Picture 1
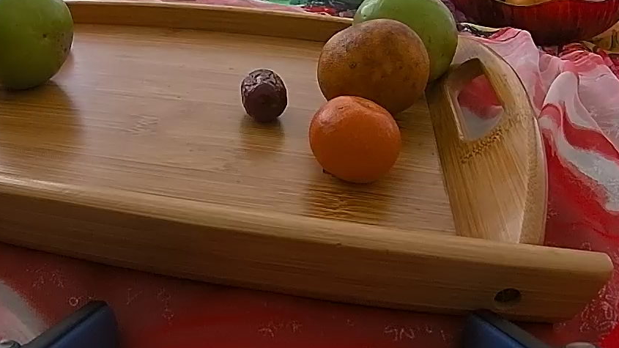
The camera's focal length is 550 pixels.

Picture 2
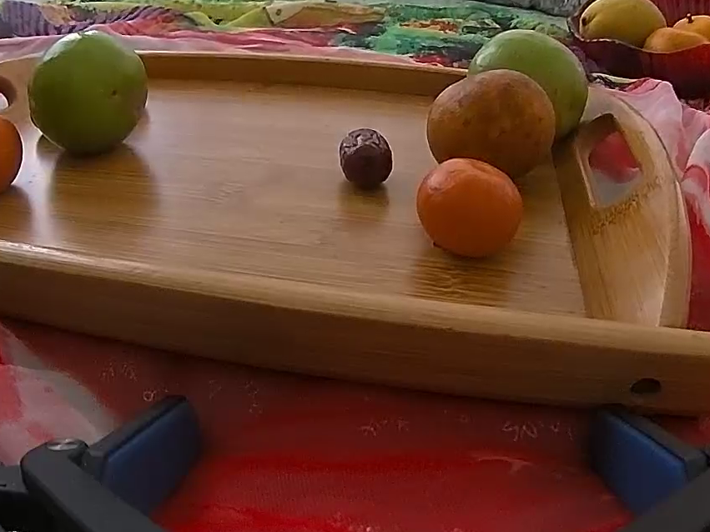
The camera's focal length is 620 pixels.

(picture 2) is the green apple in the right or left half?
left

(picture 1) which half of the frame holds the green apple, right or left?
left

